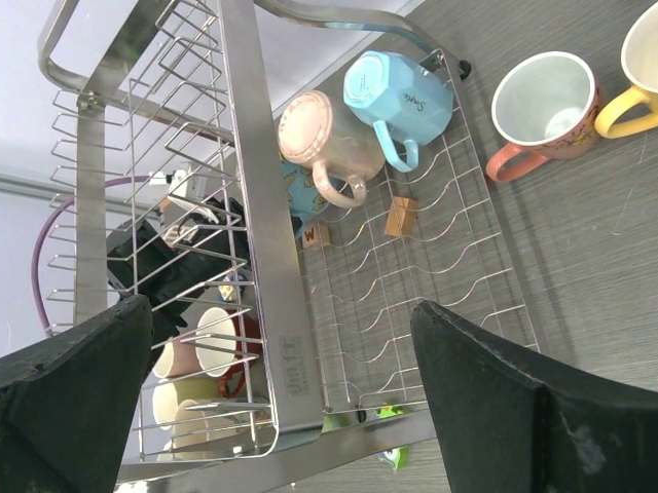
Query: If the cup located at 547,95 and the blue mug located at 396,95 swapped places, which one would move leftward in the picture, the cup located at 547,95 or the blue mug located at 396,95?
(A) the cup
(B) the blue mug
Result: (A)
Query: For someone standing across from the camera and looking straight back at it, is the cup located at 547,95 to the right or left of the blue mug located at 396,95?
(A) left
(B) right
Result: (A)
